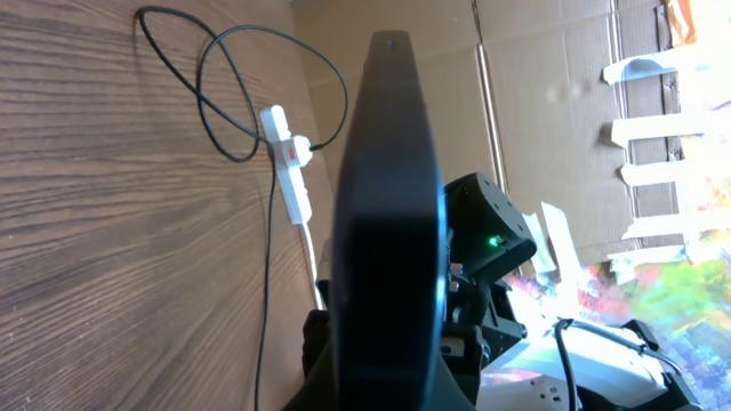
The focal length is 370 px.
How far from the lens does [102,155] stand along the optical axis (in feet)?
0.940

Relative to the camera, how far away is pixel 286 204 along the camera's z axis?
645mm

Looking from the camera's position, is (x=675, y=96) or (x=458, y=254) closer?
(x=458, y=254)

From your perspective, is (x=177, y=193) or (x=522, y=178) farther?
(x=522, y=178)

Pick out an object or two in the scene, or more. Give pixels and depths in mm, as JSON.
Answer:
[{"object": "cardboard wall", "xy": [537, 103], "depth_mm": 894}, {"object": "socket", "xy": [289, 160], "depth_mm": 615}, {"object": "phone", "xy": [388, 206], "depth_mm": 47}]

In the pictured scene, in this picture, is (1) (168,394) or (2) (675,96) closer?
(1) (168,394)

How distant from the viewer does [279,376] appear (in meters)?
0.500

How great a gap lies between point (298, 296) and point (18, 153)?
44.6 centimetres

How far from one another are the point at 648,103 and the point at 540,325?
82.0cm

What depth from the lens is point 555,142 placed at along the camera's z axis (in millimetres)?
908

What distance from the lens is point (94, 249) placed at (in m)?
0.264

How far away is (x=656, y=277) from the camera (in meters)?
0.941

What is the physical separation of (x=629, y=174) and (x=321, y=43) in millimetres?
828

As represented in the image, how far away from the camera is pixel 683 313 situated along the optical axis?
3.105 feet

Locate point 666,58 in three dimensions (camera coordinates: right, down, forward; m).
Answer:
(0.684, -0.336, 0.837)

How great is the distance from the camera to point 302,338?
0.602m

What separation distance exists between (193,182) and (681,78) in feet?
3.429

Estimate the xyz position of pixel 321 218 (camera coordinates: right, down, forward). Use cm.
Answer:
(-10.2, 2.8, 84.5)
